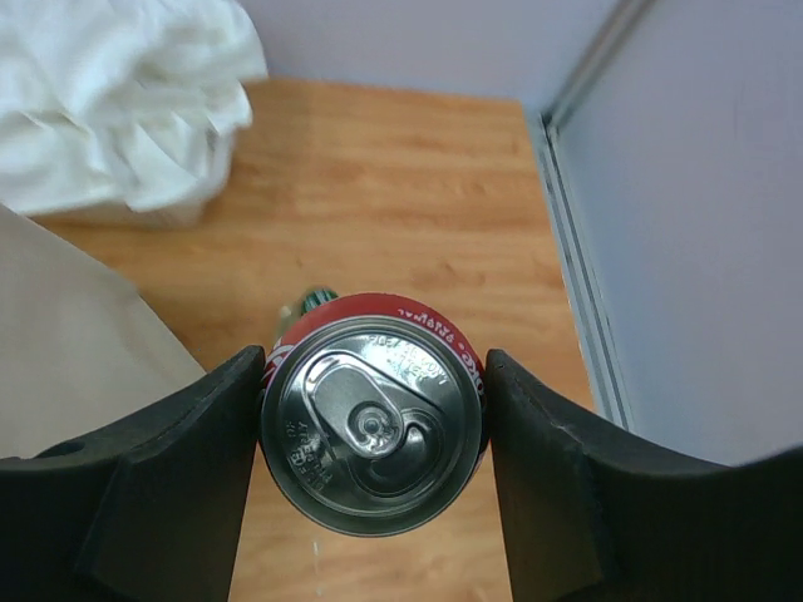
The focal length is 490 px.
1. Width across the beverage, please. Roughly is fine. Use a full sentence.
The beverage is roughly 54 millimeters across.
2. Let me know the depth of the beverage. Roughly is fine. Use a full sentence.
From the look of it, the beverage is 116 millimeters from the camera.
